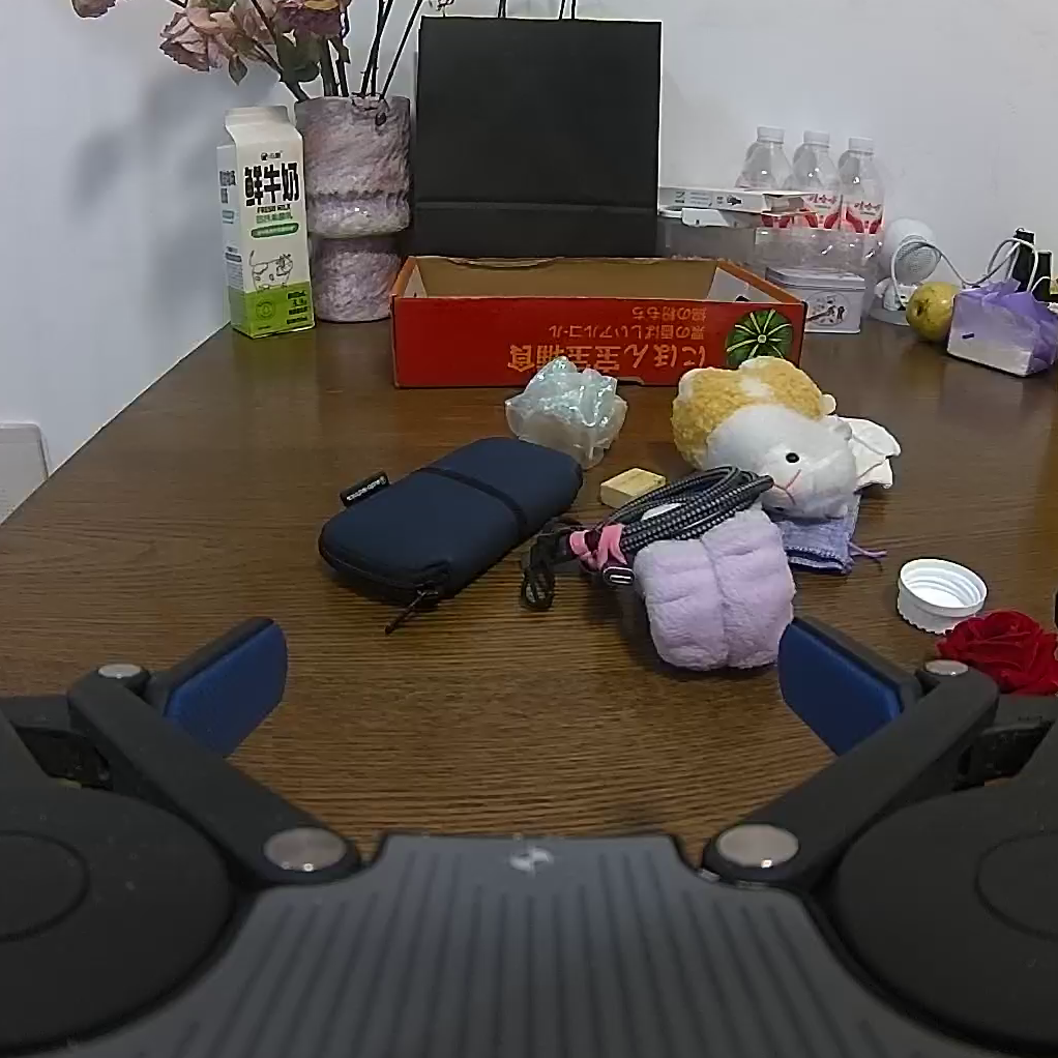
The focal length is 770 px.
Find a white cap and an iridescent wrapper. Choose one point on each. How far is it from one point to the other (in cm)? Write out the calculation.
White cap: at (942, 595), depth ≈ 29.2 cm
Iridescent wrapper: at (566, 409), depth ≈ 42.8 cm
Gap across the image ≈ 17.7 cm
Depth gap = 42.8 − 29.2 = 13.6 cm
Total distance = √(gap across the image² + depth gap²) = √(17.7² + 13.6²) = 22.3 cm
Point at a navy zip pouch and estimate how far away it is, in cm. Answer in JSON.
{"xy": [450, 516], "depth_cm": 33.6}
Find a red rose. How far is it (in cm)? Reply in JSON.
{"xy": [1004, 652], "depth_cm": 22.4}
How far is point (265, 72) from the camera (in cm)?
80.0
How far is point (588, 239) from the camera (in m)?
0.782
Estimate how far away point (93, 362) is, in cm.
90.5
